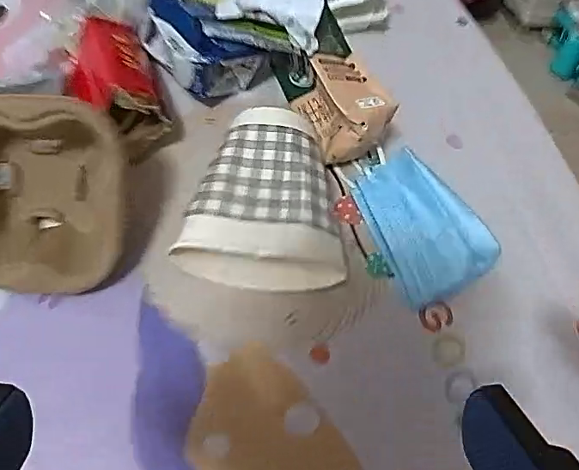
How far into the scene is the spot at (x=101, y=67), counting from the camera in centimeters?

About 29cm

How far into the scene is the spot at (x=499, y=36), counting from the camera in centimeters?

About 148cm

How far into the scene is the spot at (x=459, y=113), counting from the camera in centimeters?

About 36cm

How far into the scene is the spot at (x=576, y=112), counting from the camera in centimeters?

About 137cm

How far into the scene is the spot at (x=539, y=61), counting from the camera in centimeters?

About 146cm

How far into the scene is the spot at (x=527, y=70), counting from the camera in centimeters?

About 142cm

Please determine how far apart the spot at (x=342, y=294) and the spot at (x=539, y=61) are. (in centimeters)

About 151cm

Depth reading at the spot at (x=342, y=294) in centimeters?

About 28cm

